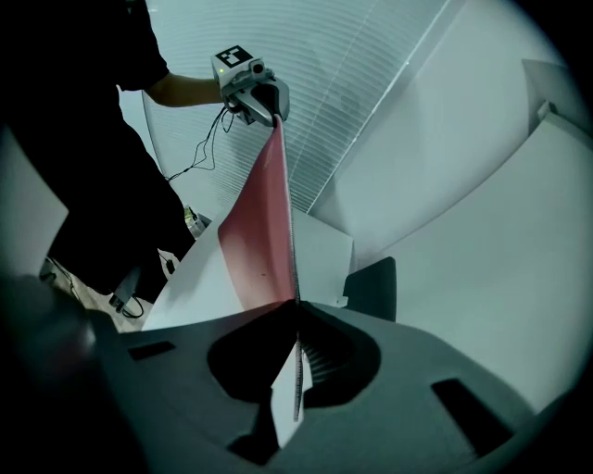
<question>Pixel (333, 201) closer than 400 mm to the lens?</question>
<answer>No.</answer>
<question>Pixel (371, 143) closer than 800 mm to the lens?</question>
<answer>Yes.</answer>
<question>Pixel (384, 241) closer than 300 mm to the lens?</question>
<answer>No.</answer>
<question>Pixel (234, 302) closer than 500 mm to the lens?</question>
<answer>Yes.</answer>
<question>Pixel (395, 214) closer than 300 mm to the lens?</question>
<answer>No.</answer>
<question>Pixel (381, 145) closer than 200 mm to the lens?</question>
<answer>No.</answer>
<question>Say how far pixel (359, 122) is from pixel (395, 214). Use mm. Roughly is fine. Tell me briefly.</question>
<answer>My estimate is 395 mm.</answer>
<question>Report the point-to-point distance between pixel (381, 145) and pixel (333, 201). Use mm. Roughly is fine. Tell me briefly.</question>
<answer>Approximately 297 mm.</answer>
